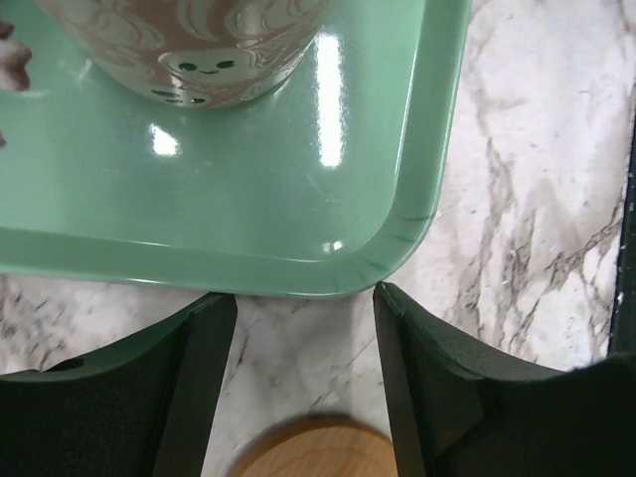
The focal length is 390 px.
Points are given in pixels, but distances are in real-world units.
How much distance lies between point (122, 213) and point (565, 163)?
19.6 centimetres

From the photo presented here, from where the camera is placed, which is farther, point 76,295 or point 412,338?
point 76,295

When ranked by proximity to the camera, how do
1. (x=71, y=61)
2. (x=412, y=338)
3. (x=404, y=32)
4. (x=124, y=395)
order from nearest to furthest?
(x=124, y=395)
(x=412, y=338)
(x=71, y=61)
(x=404, y=32)

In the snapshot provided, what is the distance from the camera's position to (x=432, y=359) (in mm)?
78

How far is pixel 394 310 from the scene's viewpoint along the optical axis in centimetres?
11.5

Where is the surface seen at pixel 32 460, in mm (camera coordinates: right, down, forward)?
(-38, 29, 51)

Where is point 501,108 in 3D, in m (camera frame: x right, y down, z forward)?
(0.080, -0.060, 0.172)

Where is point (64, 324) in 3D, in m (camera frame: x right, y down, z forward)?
(-0.093, 0.029, 0.139)

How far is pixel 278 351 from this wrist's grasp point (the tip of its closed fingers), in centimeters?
3.0

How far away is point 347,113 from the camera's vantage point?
0.498 ft

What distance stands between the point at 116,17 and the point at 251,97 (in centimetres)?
6.6

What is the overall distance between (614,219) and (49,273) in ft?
0.814

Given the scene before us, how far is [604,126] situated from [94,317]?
0.789 ft

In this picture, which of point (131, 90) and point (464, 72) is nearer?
point (131, 90)

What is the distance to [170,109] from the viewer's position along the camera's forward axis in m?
0.137

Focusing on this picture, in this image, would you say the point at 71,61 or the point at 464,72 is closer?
the point at 71,61

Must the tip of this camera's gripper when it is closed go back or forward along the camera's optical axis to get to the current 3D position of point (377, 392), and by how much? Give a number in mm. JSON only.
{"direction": "forward", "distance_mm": 24}

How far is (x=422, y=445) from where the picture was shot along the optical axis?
8.5 cm

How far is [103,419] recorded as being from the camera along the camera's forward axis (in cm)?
6.1

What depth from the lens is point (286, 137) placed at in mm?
148

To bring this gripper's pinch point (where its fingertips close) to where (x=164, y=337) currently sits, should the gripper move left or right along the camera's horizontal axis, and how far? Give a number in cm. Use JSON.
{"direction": "left", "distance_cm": 2.9}

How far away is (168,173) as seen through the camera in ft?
0.463

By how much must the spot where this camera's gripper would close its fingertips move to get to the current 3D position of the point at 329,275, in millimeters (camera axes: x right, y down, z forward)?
(10, -6, 7)

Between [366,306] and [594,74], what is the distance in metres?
0.154

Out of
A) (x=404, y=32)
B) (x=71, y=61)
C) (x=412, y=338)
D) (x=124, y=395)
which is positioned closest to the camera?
(x=124, y=395)

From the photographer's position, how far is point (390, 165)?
160 millimetres

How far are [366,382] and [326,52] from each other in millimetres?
137
